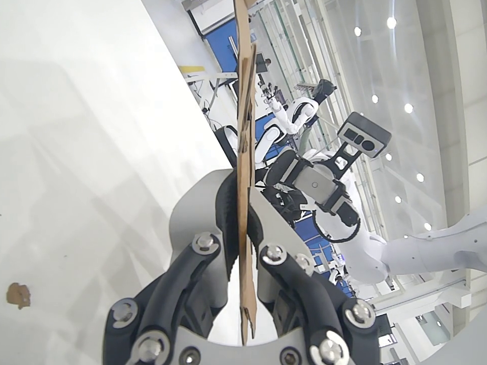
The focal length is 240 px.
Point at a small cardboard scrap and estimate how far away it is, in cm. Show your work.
Pixel: (19, 295)
Opposite edges: (18, 283), (18, 308)
Size in the image = 308 - 283 = 25 px
Physical size ≈ 1.3 cm
Depth = focal length * physical size / size in the image = 240 * 1.3 / 25 = 12.5 cm
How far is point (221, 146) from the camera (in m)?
2.595
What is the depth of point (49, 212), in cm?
15.1
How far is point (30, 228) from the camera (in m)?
0.136
